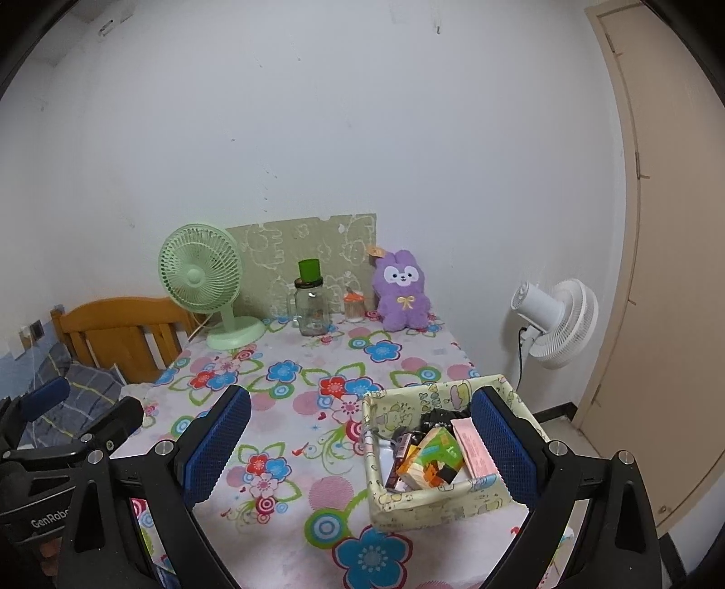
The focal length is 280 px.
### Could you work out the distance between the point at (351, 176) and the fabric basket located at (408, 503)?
Estimated: 0.722m.

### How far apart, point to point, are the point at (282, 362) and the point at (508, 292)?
Best guess: 0.734m.

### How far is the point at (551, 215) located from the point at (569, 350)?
That's roughly 0.462m.

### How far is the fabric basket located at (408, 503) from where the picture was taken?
Somewhere near 0.194m.

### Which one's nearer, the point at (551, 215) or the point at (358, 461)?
The point at (358, 461) is nearer the lens.

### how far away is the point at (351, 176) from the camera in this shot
Around 0.687m.

